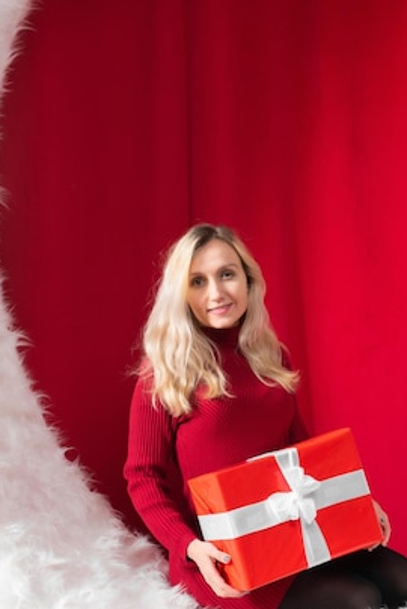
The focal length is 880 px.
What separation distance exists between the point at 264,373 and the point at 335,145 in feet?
1.97

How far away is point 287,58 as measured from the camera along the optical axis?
2008 mm

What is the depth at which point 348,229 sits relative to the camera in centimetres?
196

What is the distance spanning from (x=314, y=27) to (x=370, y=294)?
0.62 metres

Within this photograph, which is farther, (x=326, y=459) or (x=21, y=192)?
(x=21, y=192)

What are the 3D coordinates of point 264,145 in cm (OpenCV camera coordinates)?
(14, -36, 201)

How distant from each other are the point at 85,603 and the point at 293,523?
1.09ft

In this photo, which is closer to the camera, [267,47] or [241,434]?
[241,434]

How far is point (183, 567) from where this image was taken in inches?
59.2

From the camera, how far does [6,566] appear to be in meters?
1.28

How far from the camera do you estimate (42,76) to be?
1803 millimetres

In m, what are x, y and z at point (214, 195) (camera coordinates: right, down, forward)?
(0.03, -0.25, 1.99)

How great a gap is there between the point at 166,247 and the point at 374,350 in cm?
51

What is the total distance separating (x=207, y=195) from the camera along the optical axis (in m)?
2.00

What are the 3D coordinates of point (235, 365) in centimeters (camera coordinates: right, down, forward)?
(6, 12, 167)

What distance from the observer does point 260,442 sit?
161 cm

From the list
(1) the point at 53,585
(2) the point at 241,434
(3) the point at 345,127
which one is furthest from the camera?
(3) the point at 345,127

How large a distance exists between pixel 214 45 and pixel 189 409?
857 millimetres

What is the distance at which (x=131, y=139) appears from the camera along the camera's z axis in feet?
6.21

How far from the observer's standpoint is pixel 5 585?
125 cm

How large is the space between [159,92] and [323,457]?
908 millimetres

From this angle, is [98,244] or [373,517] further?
[98,244]

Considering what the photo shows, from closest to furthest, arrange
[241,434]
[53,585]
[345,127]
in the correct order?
[53,585] → [241,434] → [345,127]
